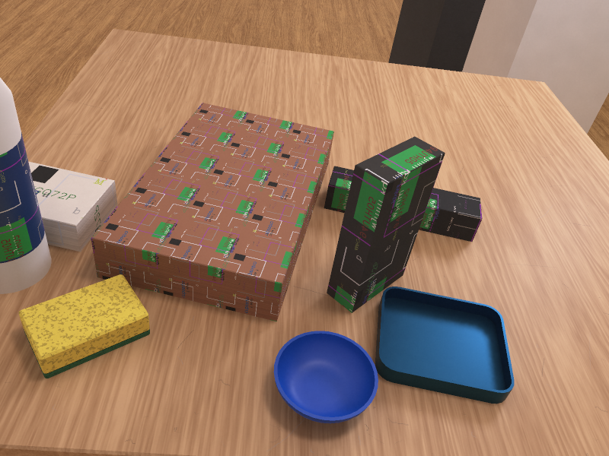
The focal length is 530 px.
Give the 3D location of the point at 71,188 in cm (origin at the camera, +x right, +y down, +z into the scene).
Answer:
(-25.8, -4.4, 59.2)

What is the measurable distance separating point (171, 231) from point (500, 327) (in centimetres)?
34.7

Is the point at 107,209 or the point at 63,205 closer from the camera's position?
the point at 63,205

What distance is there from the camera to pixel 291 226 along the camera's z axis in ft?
1.843

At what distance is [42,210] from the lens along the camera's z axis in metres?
0.558

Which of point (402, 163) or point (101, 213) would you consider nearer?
point (402, 163)

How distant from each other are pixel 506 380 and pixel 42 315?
42.5 centimetres

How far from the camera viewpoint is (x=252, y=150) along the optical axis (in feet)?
2.191

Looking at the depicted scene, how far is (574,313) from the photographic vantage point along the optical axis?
595 millimetres

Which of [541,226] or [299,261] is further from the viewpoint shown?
[541,226]

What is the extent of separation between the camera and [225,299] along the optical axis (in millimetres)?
526

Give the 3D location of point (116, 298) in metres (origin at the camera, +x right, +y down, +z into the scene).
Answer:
(-0.172, 0.065, 0.491)

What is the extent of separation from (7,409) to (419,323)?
1.244ft

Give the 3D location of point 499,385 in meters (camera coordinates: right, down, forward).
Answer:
(0.184, 0.148, 0.502)

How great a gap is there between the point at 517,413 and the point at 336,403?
0.167 meters

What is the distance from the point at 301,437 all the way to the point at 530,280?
13.63 inches

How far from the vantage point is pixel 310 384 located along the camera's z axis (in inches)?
18.74

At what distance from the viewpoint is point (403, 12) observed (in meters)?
2.209

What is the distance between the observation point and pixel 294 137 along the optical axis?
0.704 metres

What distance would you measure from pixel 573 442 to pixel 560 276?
0.228 meters

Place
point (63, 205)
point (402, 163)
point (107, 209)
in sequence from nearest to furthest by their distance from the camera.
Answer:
point (402, 163)
point (63, 205)
point (107, 209)

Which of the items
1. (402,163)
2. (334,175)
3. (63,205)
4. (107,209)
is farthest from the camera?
(334,175)

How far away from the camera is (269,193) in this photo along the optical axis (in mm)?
602
